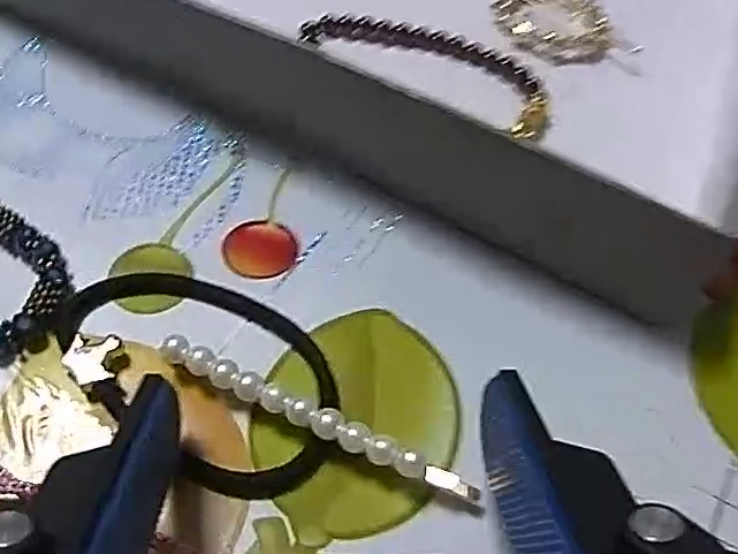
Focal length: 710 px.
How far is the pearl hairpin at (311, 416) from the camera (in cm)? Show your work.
Real span ≈ 6.9 cm
Opposite edges: (161, 343), (479, 498)
Span in pixels = √((479 - 161)² + (498 - 343)²) = 354 px
Distance = focal length × real span / span in pixels = 710 × 6.9 / 354 = 13.8 cm
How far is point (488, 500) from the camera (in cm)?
12.6
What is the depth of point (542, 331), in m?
0.15
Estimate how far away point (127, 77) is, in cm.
19.6
